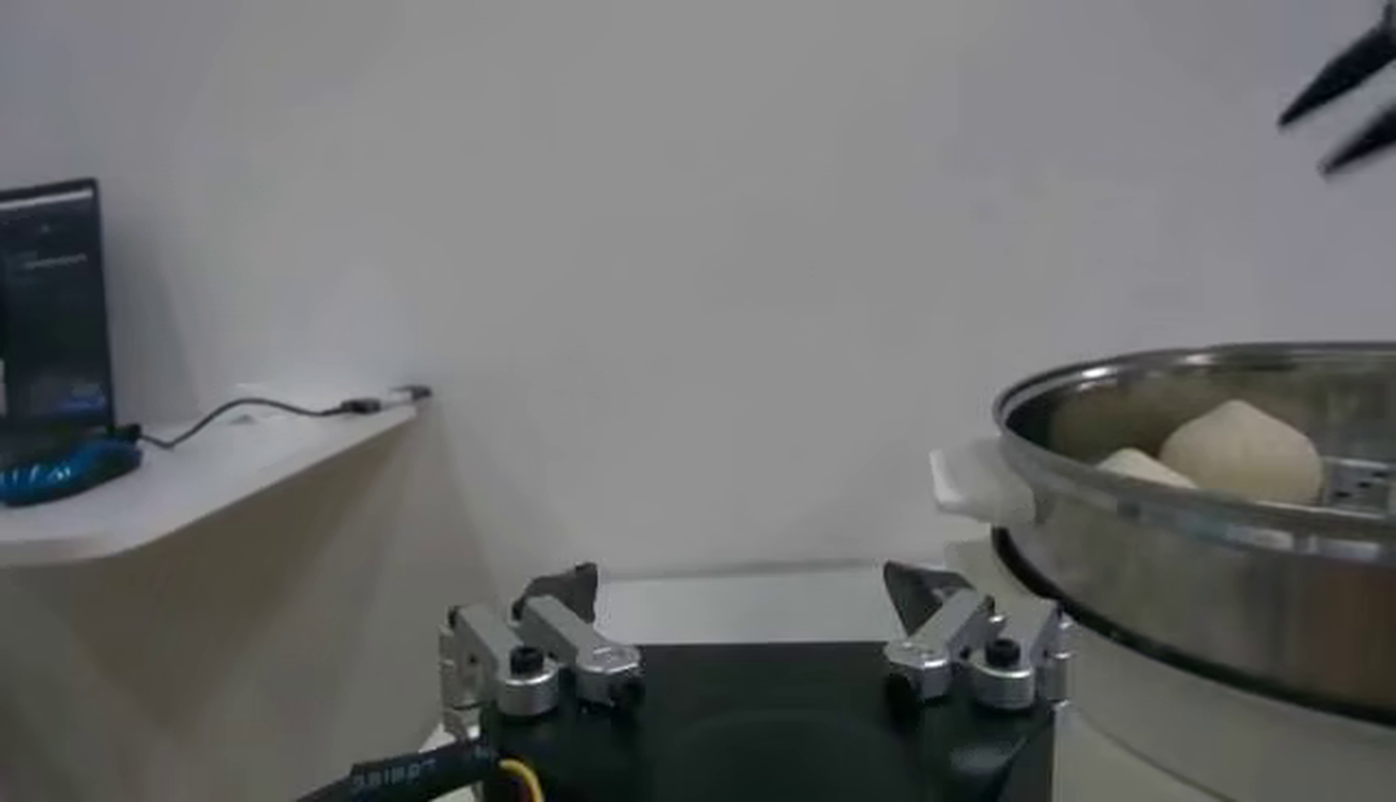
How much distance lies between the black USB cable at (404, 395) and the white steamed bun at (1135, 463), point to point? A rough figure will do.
607 mm

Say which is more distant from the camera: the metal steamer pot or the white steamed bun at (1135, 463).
the white steamed bun

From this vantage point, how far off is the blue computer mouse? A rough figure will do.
496 mm

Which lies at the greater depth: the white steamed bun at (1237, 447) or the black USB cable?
the black USB cable

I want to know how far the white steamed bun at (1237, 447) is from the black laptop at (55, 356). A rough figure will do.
990 mm

